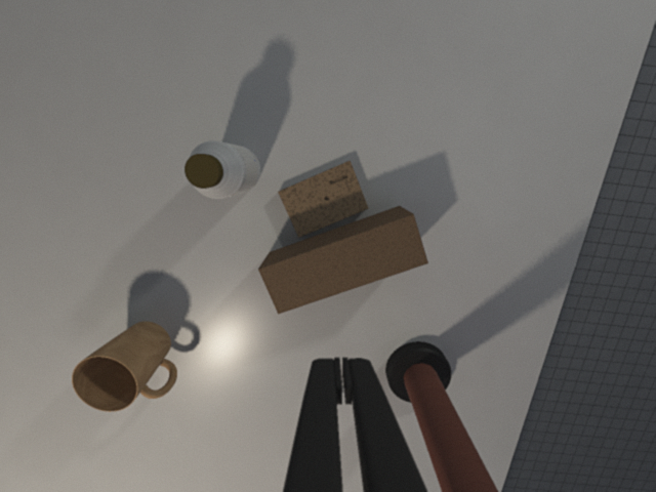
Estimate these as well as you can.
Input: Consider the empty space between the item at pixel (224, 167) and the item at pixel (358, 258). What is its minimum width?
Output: approximately 3 inches
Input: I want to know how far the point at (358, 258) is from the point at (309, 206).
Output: approximately 4 inches
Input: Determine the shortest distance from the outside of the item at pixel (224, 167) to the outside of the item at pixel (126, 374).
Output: approximately 8 inches
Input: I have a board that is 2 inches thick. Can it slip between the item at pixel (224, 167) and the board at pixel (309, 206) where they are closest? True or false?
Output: false
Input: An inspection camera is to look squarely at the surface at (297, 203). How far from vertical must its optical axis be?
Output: approximately 0°
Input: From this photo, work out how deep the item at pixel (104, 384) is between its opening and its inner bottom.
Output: approximately 3 inches
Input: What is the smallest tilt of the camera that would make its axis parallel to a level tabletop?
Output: approximately 75°
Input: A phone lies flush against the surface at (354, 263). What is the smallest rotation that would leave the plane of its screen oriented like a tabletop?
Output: approximately 0°
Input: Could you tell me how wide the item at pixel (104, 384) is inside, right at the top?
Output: approximately 3 inches
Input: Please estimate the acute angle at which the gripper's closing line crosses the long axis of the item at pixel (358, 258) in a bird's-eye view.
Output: approximately 21°
